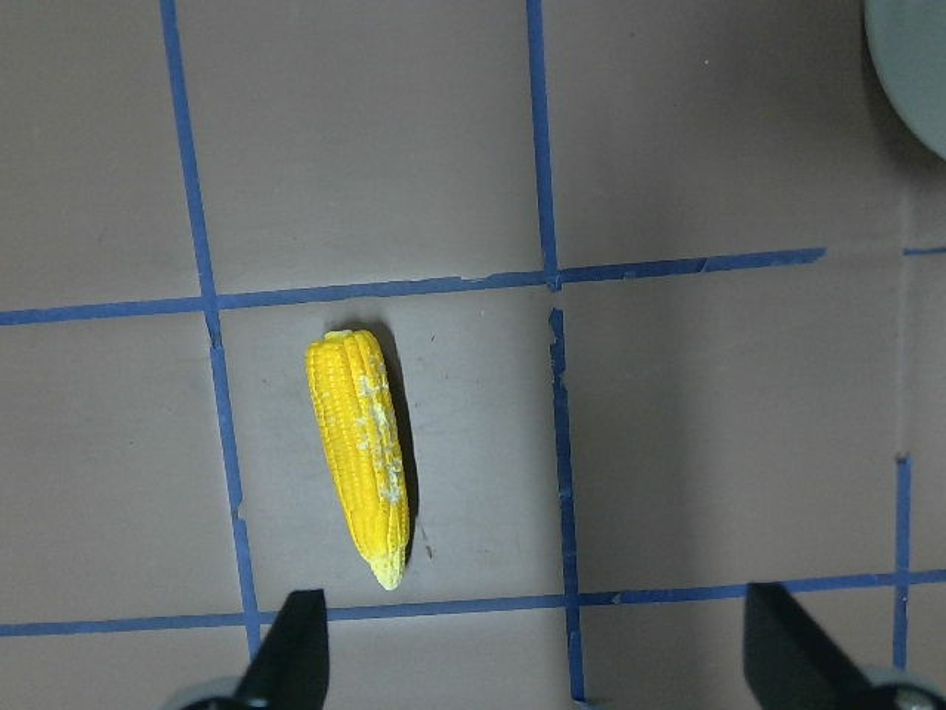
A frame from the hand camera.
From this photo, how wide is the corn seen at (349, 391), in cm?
About 4.6 cm

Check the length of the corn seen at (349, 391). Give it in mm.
About 185 mm

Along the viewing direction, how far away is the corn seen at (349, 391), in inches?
About 17.2 in

